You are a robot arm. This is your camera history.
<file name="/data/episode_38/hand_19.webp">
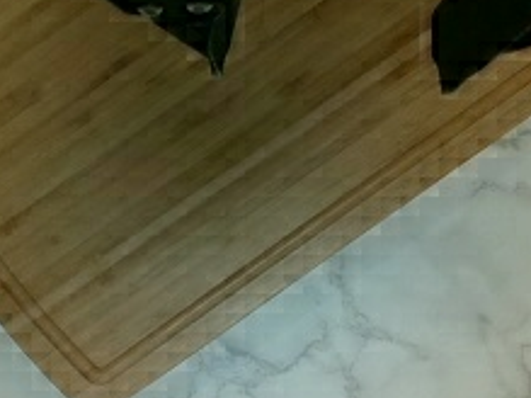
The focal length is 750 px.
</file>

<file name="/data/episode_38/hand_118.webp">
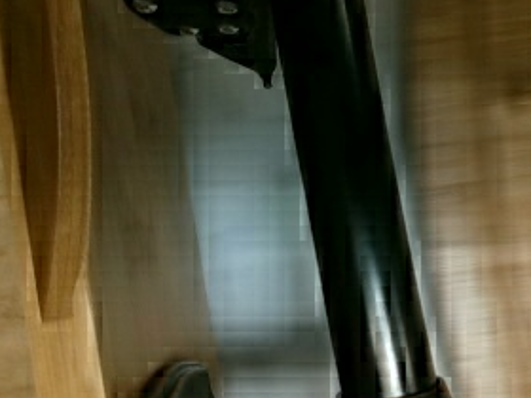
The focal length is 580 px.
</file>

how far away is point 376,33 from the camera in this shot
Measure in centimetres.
Close to 20.5 centimeters.
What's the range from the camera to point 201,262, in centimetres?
Roughly 21.9 centimeters from the viewpoint.
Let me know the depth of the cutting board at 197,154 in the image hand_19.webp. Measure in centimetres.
About 44.8 centimeters.
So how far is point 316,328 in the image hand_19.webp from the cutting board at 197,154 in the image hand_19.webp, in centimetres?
Around 12.7 centimeters, point to point.
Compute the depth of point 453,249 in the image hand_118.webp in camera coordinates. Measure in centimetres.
19.6 centimeters or so.
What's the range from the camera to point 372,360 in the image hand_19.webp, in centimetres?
About 45.3 centimeters from the camera.
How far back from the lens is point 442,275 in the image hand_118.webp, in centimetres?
19.6 centimeters.
